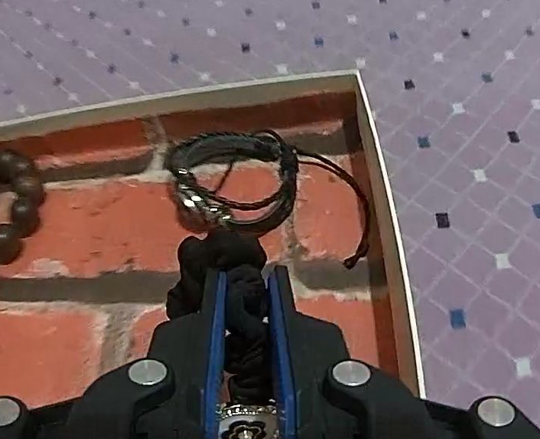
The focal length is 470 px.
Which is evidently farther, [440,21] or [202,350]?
[440,21]

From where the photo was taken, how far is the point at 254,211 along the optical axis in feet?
0.758

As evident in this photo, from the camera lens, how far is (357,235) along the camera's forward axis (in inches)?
8.48

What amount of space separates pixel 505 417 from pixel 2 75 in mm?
447

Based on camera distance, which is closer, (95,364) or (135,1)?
(95,364)

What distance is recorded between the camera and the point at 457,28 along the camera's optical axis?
29.9cm

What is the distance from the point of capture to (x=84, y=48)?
14.32 inches

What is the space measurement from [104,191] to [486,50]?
26.1 centimetres

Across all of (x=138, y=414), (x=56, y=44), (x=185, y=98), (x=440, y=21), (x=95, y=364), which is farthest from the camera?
(x=56, y=44)

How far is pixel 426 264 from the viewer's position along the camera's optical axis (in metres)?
0.202

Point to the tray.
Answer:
[378, 186]

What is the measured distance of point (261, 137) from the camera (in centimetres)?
25.3

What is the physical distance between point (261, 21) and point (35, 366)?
0.282 meters

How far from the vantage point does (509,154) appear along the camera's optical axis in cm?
22.9

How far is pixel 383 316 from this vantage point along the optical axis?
0.189 meters

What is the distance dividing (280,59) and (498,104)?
0.478 ft

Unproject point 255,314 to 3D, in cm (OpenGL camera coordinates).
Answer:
(-0.3, -2.3, -11.2)

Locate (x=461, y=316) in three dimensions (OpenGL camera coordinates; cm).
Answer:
(8.0, -4.2, -18.5)
